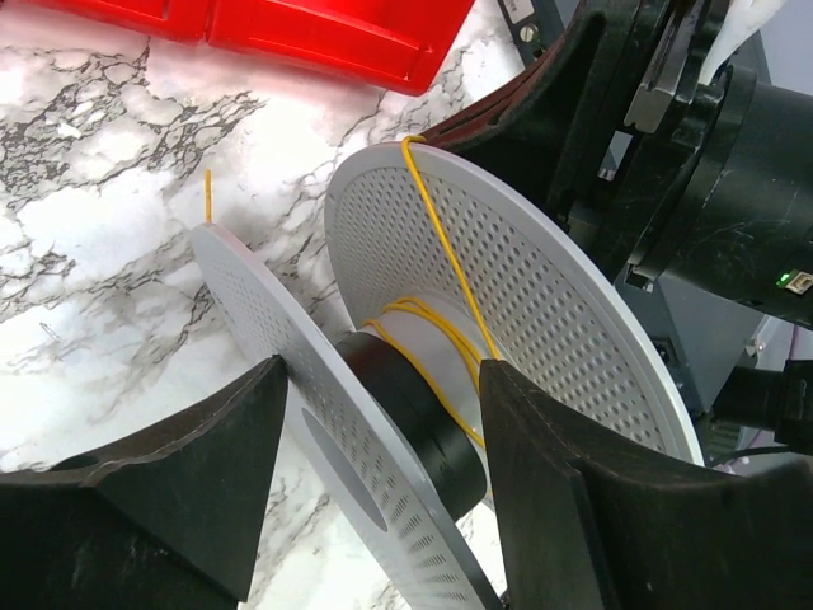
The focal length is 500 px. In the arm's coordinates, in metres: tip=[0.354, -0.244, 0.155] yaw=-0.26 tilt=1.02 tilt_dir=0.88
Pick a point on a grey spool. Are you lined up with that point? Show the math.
Grey spool: at (362, 458)
Spot straight below the gripper: (373, 371)
Gap right in the picture ≈ -0.017 m
Gap up in the picture ≈ -0.019 m
Picture right, in the arm's axes = (cos(yaw), sin(yaw)) = (cos(-0.26), sin(-0.26)) = (0.966, -0.257)
Picture up, in the arm's axes = (-sin(yaw), cos(yaw)) = (0.257, 0.966)
Move = gap right × picture right + gap up × picture up = -0.017 × (0.966, -0.257) + (-0.019) × (0.257, 0.966) = (-0.021, -0.014) m
Goal = tip + move = (0.354, -0.244) + (-0.021, -0.014) = (0.333, -0.258) m
Length of the move = √((-0.021)² + (-0.014)²) = 0.025 m
Lined up (within 0.02 m)? 0.025 ≥ 0.02, so no
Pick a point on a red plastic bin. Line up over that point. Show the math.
Red plastic bin: at (394, 43)
Spot straight below the gripper: (373, 371)
Gap right in the picture ≈ 0.058 m
Gap up in the picture ≈ 0.158 m
Picture right, in the arm's axes = (cos(yaw), sin(yaw)) = (cos(-0.26), sin(-0.26)) = (0.966, -0.257)
Picture up, in the arm's axes = (-sin(yaw), cos(yaw)) = (0.257, 0.966)
Move = gap right × picture right + gap up × picture up = 0.058 × (0.966, -0.257) + 0.158 × (0.257, 0.966) = (0.097, 0.138) m
Goal = tip + move = (0.354, -0.244) + (0.097, 0.138) = (0.451, -0.106) m
Length of the move = √(0.097² + 0.138²) = 0.169 m
Already lined up (within 0.02 m)? 0.169 ≥ 0.02, so no
